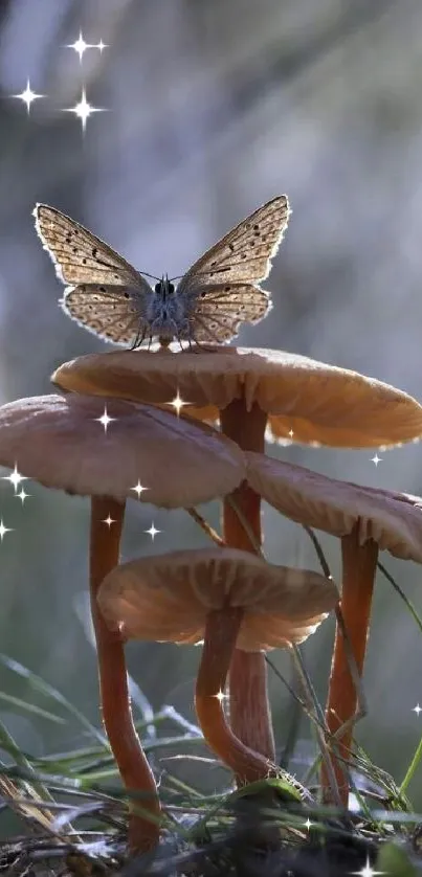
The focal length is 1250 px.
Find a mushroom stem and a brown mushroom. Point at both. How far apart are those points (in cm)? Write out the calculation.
Mushroom stem: at (236, 537), depth: about 14.1 cm
Brown mushroom: at (217, 620), depth: about 13.2 cm
Difference across the image: about 0.8 cm
Depth difference = 14.1 - 13.2 = 0.9 cm
Total distance = sqrt(difference across the image^2 + depth difference^2) = sqrt(0.8^2 + 0.9^2) = 1.2 cm
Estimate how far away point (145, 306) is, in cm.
15.1
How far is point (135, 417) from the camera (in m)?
0.128
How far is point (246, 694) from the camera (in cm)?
14.0
